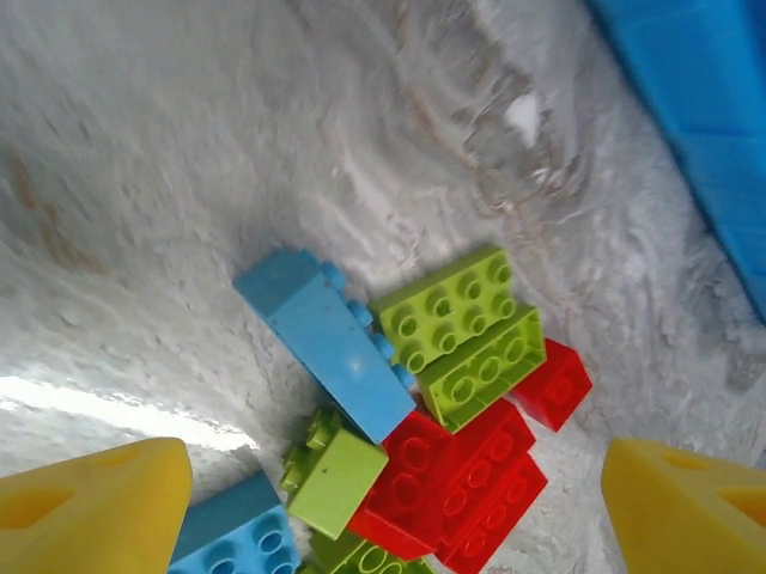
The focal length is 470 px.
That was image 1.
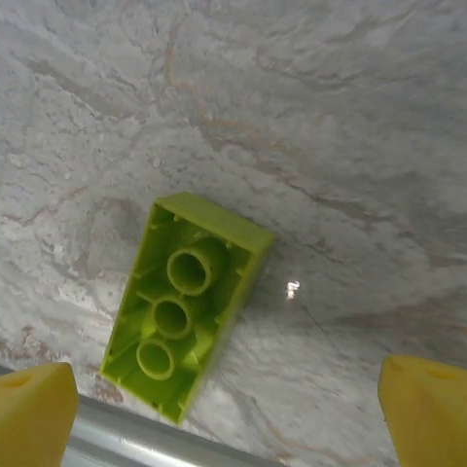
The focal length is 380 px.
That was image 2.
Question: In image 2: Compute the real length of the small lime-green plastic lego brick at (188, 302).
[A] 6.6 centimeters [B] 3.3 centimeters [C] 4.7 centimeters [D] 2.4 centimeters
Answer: [A]

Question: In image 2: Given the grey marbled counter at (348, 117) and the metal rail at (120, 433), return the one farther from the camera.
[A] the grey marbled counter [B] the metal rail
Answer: [B]

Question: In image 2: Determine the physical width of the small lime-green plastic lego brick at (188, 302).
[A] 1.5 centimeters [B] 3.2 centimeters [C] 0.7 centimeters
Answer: [B]

